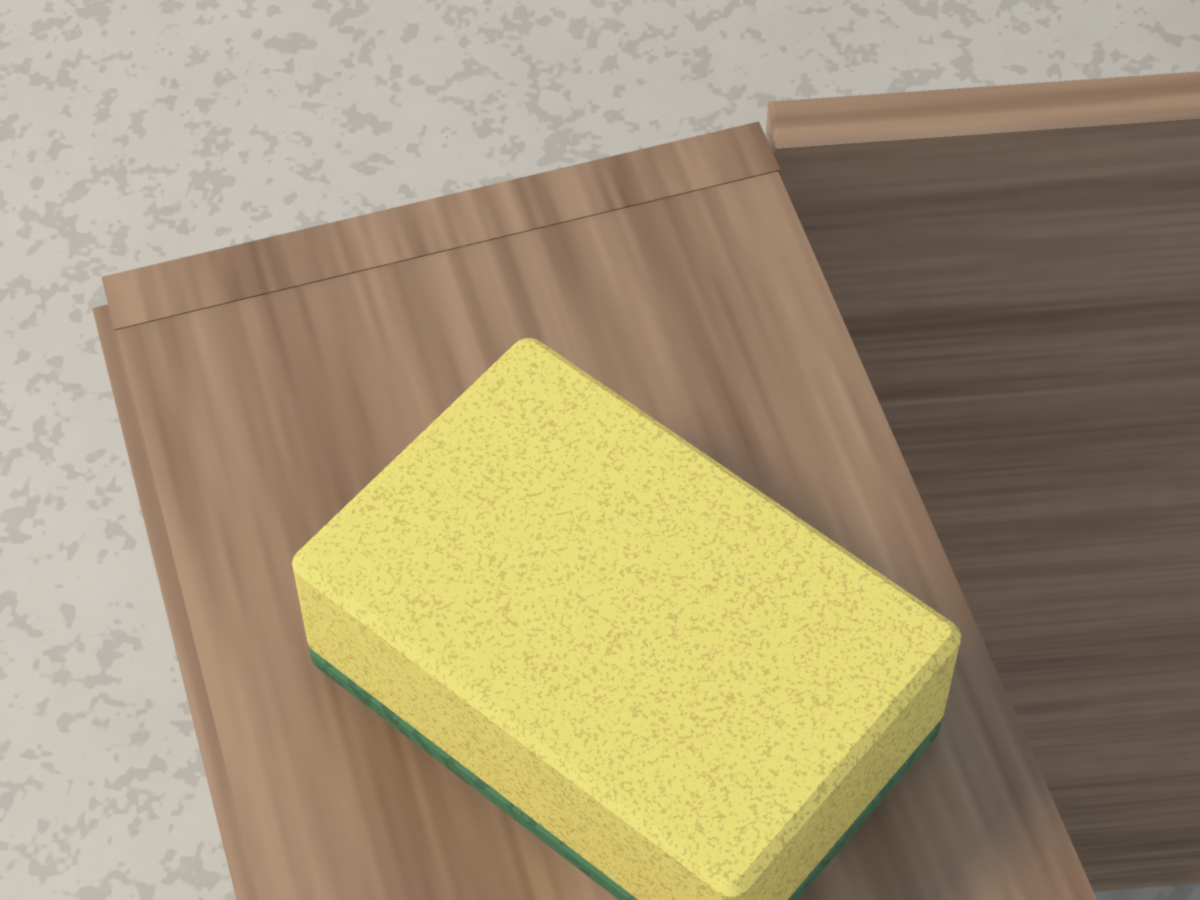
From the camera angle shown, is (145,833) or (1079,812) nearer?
(1079,812)

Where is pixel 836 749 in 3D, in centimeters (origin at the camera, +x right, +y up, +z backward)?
(4.2, -5.3, -46.6)

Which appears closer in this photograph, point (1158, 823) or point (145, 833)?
point (1158, 823)

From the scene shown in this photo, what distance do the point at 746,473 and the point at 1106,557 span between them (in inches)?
9.75

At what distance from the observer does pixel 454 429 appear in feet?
1.653

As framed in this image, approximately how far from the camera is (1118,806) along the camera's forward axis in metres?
0.906

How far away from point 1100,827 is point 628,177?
420 mm

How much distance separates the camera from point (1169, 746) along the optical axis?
870 mm

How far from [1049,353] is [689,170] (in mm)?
132

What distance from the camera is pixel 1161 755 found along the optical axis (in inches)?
34.45

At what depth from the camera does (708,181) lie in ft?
1.923

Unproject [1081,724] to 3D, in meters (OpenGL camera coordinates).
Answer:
(0.156, -0.089, -0.850)

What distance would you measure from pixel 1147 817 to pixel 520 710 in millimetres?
497

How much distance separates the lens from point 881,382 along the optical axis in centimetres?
67.6

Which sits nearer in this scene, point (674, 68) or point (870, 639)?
point (870, 639)

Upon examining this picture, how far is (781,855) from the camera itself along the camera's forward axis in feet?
1.508

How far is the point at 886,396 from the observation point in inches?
26.82

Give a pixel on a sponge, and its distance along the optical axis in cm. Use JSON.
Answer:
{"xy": [624, 640], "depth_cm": 47.8}
